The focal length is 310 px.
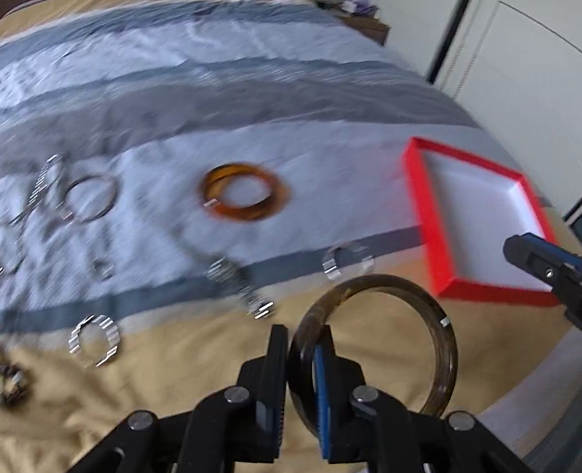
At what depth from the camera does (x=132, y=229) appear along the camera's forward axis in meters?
0.26

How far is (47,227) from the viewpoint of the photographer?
9.43 inches

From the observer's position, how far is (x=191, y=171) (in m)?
0.30

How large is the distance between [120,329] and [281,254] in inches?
5.73

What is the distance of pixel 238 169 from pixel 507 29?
4.241ft

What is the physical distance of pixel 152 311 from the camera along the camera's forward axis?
0.22 meters

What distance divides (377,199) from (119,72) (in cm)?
49.6

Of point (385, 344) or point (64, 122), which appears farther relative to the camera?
point (64, 122)

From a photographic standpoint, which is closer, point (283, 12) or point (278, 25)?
point (278, 25)

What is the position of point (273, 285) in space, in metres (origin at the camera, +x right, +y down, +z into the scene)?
(-0.014, 0.039, 0.248)

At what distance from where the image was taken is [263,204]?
11.55 inches

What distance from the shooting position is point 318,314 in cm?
11.6

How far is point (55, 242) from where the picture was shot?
23.3 centimetres

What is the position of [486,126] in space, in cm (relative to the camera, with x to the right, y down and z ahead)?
(82.4, -47.7, 108.9)

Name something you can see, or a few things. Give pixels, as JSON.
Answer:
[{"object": "small sparkly band", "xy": [94, 342]}]

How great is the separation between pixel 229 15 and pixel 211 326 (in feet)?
2.98

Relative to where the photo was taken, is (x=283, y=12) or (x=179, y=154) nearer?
(x=179, y=154)

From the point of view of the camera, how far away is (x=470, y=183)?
1.249ft
